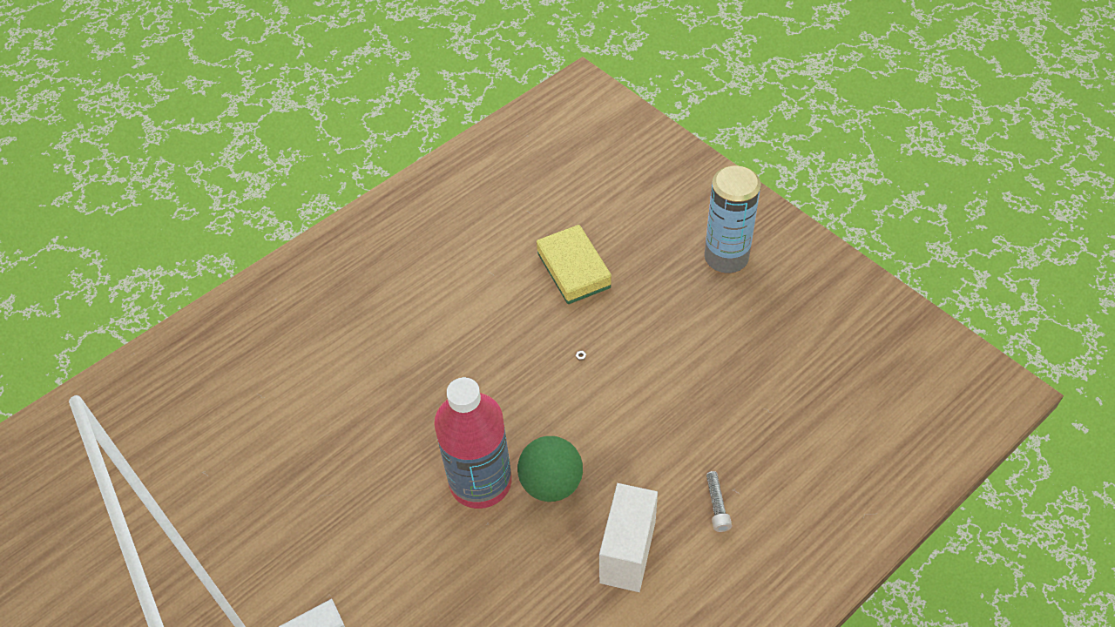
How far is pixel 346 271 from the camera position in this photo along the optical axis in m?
1.33

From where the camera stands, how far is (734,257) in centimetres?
127.3

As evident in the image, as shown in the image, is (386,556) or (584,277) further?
(584,277)

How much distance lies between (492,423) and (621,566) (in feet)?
0.59

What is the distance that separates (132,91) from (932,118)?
6.090 feet

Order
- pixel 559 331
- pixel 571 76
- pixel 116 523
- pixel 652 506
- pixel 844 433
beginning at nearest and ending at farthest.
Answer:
pixel 116 523, pixel 652 506, pixel 844 433, pixel 559 331, pixel 571 76

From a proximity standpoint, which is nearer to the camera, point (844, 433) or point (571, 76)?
point (844, 433)

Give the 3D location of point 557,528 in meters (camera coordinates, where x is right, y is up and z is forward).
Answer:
(0.000, -0.217, 1.115)

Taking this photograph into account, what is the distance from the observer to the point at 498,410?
3.458ft

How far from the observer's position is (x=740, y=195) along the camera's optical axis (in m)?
1.20

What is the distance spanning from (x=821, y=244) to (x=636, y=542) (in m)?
0.48

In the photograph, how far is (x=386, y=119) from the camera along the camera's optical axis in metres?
2.53

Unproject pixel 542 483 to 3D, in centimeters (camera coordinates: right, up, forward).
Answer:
(-1.5, -16.8, 108.7)

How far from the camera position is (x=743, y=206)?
120.4 centimetres

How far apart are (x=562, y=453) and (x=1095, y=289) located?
1515mm

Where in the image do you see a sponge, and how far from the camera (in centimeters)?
(574, 264), 128.7 centimeters

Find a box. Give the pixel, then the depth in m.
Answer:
[627, 537], 1.032 m

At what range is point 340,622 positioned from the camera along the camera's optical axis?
1052 mm

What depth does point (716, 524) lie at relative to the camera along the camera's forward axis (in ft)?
3.59
